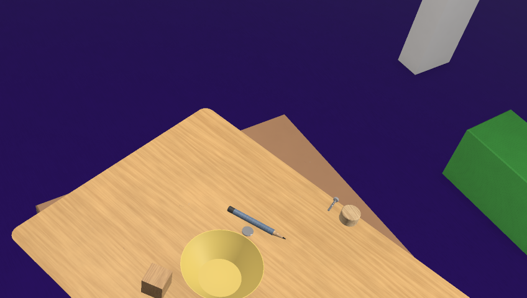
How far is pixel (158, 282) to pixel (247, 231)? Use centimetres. 18.6
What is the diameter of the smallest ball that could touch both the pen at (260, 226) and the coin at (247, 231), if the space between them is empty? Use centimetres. 0.5
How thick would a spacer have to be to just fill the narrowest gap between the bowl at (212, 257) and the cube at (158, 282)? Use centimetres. 1.5
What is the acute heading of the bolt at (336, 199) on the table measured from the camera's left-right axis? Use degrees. 59
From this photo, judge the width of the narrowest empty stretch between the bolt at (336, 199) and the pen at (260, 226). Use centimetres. 10.3
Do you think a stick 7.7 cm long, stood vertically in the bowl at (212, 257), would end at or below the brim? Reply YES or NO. NO
